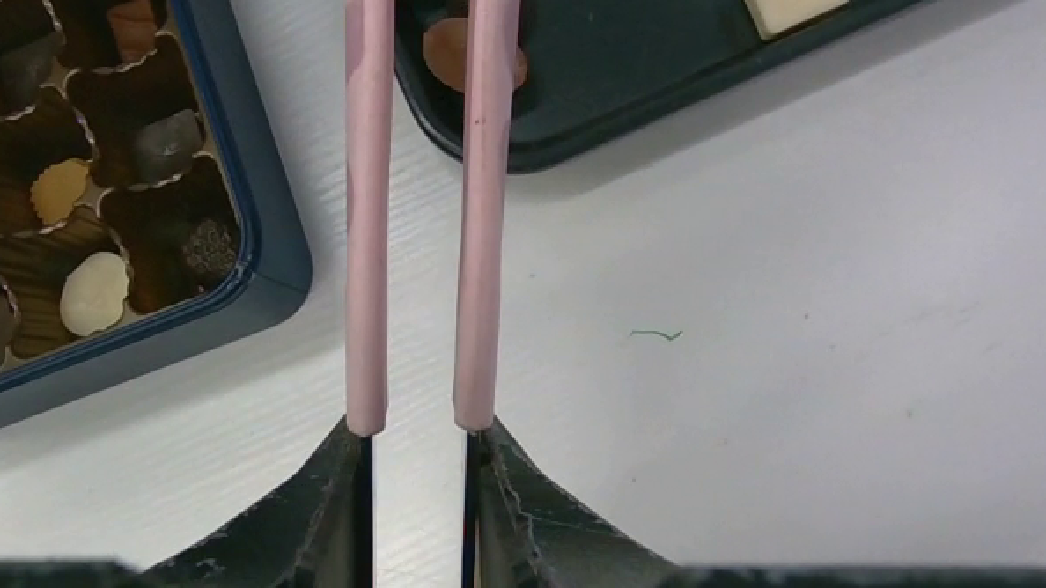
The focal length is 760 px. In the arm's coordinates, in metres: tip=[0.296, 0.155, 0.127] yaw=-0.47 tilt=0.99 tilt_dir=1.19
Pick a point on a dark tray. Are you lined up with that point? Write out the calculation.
Dark tray: pixel (641, 37)
Spot straight below the gripper: (468, 420)
Offset right in the image ≈ 0.062 m
Offset up in the image ≈ 0.135 m
Image right, in the arm's axes = (cos(yaw), sin(yaw)) = (cos(-0.47), sin(-0.47)) = (0.892, -0.453)
Image up, in the arm's axes = (-sin(yaw), cos(yaw)) = (0.453, 0.892)
Move = offset right × image right + offset up × image up = 0.062 × (0.892, -0.453) + 0.135 × (0.453, 0.892) = (0.116, 0.092) m
Goal = tip + move = (0.296, 0.155) + (0.116, 0.092) = (0.412, 0.247) m
Distance to move = √(0.116² + 0.092²) = 0.148 m
Lined up (within 0.02 m)? 0.148 ≥ 0.02, so no
